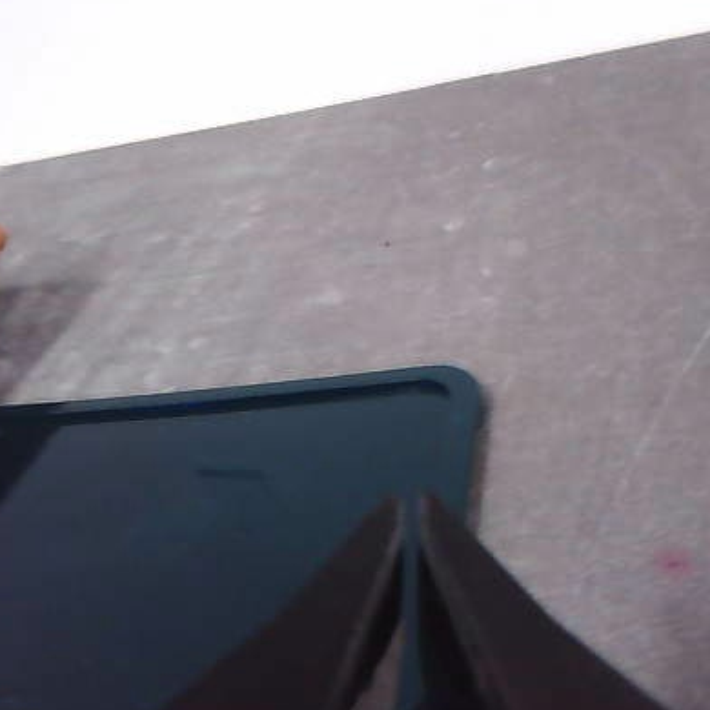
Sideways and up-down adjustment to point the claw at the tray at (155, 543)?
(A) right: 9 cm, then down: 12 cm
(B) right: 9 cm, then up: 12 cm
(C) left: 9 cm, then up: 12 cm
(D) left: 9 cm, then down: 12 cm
D
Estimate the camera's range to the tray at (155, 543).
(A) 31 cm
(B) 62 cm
A
